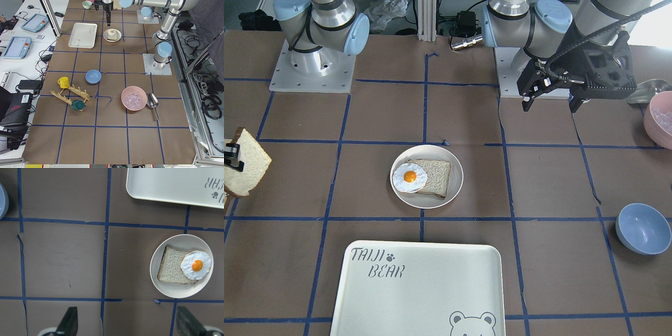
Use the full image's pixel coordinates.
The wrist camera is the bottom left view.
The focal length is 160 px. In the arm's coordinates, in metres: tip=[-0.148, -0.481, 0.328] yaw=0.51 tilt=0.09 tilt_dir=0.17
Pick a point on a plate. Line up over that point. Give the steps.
Plate: at (175, 291)
Where the gripper would land: (108, 256)
Gap right in the image ≈ 0.208 m
Gap up in the image ≈ -0.118 m
Image right, in the arm's axes = (cos(yaw), sin(yaw)) = (cos(0.51), sin(0.51)) = (0.873, 0.488)
Image up, in the arm's axes = (-sin(yaw), cos(yaw)) = (-0.488, 0.873)
Move = gap right × image right + gap up × image up = 0.208 × (0.873, 0.488) + (-0.118) × (-0.488, 0.873) = (0.239, -0.002) m
Target = tip + move = (-0.148, -0.481) + (0.239, -0.002) = (0.091, -0.483) m
Length of the move = √(0.239² + (-0.002)²) = 0.239 m
Lined up to begin with (within 0.02 m)? 0.239 ≥ 0.02, so no
